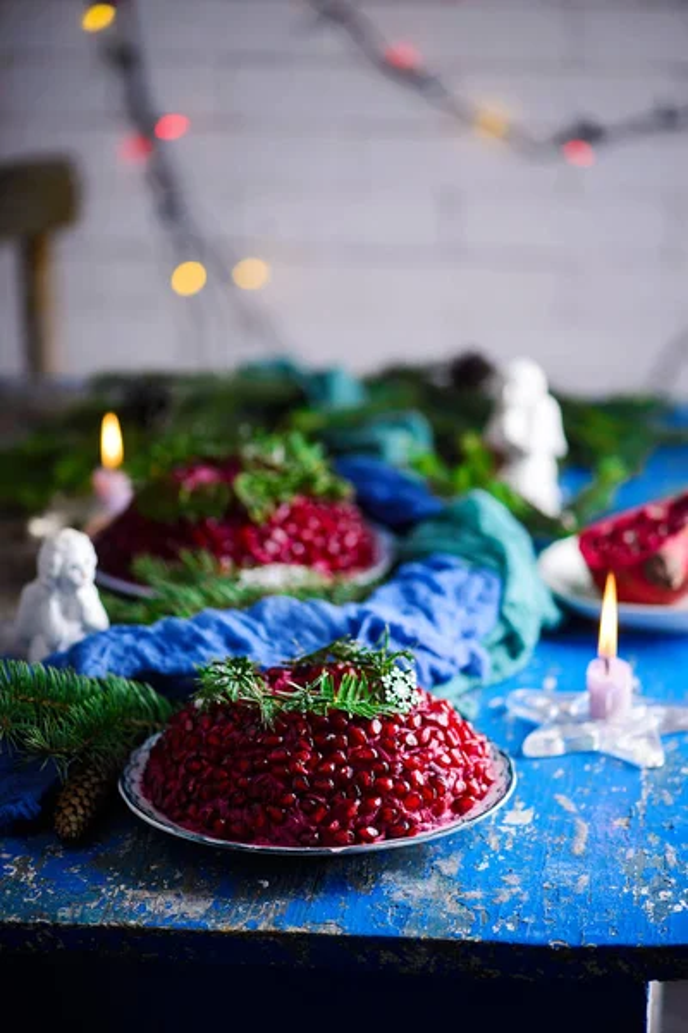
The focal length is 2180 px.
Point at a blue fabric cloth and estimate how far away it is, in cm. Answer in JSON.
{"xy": [298, 625], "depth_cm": 140.1}
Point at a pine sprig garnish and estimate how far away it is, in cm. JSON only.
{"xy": [324, 687], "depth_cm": 118.6}
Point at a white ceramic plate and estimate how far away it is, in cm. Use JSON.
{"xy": [202, 839], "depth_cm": 114.0}
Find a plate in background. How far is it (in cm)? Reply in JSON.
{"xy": [269, 574], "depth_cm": 153.4}
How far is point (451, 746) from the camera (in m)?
1.20
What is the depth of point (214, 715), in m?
1.21
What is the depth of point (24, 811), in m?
1.20
